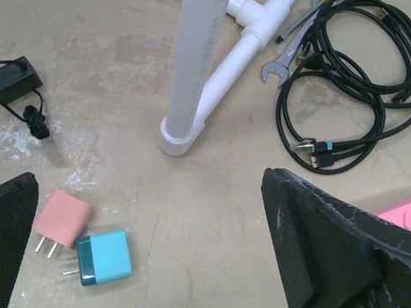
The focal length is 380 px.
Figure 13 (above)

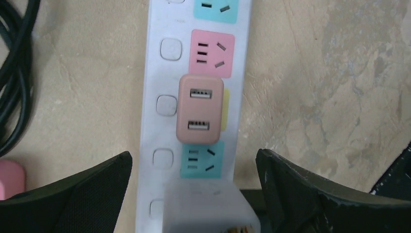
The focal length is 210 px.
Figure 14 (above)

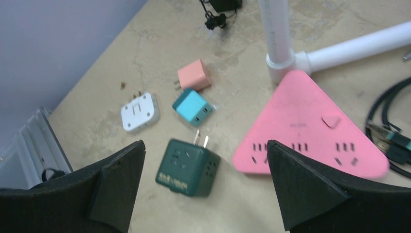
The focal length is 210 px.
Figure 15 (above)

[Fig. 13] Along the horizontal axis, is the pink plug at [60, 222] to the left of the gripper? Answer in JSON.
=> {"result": true}
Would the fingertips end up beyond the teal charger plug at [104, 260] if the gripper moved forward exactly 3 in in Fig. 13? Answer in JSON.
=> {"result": true}
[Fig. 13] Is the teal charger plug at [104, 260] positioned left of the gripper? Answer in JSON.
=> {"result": true}
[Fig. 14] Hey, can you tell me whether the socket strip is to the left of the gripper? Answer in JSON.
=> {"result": true}
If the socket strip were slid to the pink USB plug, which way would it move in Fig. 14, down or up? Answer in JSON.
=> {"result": "down"}
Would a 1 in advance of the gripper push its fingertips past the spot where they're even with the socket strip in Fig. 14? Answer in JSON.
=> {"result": false}
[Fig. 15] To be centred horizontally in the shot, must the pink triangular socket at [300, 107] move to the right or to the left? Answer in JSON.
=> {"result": "left"}
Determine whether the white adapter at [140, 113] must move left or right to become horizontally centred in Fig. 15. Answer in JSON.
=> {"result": "right"}
